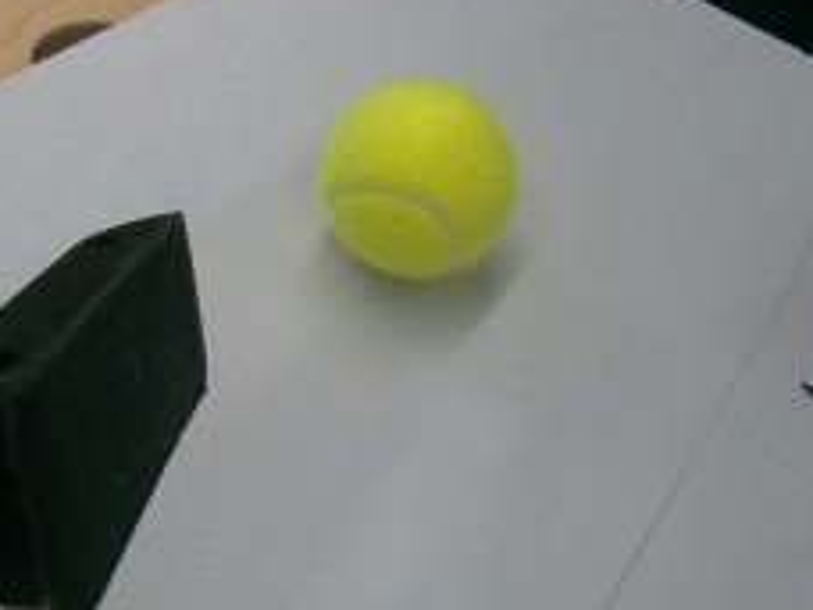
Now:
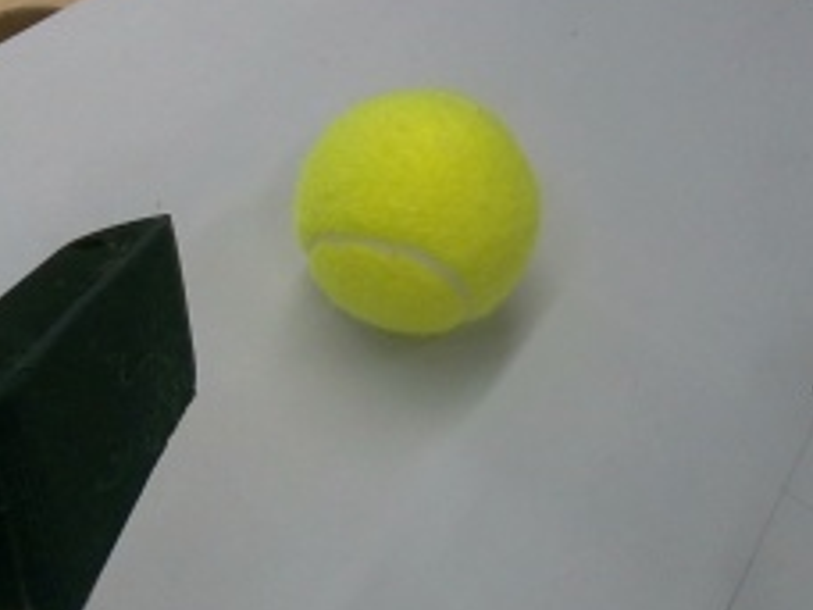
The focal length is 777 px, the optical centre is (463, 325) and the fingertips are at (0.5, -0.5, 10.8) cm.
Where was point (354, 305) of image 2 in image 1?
[366, 249]
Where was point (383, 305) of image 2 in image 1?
[389, 248]
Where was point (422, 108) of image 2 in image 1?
[426, 90]
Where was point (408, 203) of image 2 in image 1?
[413, 162]
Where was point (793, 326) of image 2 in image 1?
[738, 295]
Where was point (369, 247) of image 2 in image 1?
[380, 197]
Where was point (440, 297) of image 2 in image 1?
[435, 240]
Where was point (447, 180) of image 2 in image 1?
[444, 145]
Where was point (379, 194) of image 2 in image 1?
[390, 154]
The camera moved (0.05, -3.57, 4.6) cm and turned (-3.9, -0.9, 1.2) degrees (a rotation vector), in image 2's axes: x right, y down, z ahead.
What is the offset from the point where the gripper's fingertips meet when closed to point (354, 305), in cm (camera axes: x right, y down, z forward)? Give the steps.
Same point in image 1: (366, 249)
Lens distortion: small
Without the rotation = (366, 249) rotated by (3.9, 0.9, -1.2) degrees = (375, 197)
Disparity in y = 197 - 305 = -108 px
Pixels from centre = 197 - 325 = -128 px
Depth = (focal length * move down - pixels from centre * move ahead) / disparity = (777 * (-3.57) - (-128) * 4.6) / (-108) = (-2773.89 - (-588.8)) / (-108) = -2185.09 / (-108) = 20.2 cm
Right of the camera = (x - centre x) * depth / focal length = (354 - 463) * 20.2 / 777 = -2.8 cm
Down from the camera = (y - centre y) * depth / focal length = (305 - 325) * 20.2 / 777 = -0.5 cm
Offset = (right, down, depth) - fingertips = (-2.8, -0.5, 20.2) - (0.5, -0.5, 10.8) = (-3.3, 0.0, 9.4) cm
Is that point where the fingertips would close? no
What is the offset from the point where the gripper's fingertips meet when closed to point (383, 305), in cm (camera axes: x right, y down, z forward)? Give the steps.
Same point in image 1: (389, 248)
Lens distortion: small
Without the rotation = (389, 248) rotated by (3.9, 0.9, -1.2) degrees = (399, 196)
Disparity in y = 196 - 305 = -109 px
Pixels from centre = 196 - 325 = -129 px
Depth = (focal length * move down - pixels from centre * move ahead) / disparity = (777 * (-3.57) - (-129) * 4.6) / (-109) = (-2773.89 - (-593.4)) / (-109) = -2180.49 / (-109) = 20.0 cm
Right of the camera = (x - centre x) * depth / focal length = (383 - 463) * 20.0 / 777 = -2.1 cm
Down from the camera = (y - centre y) * depth / focal length = (305 - 325) * 20.0 / 777 = -0.5 cm
Offset = (right, down, depth) - fingertips = (-2.1, -0.5, 20.0) - (0.5, -0.5, 10.8) = (-2.6, 0.0, 9.2) cm
Is that point where the fingertips would close? no
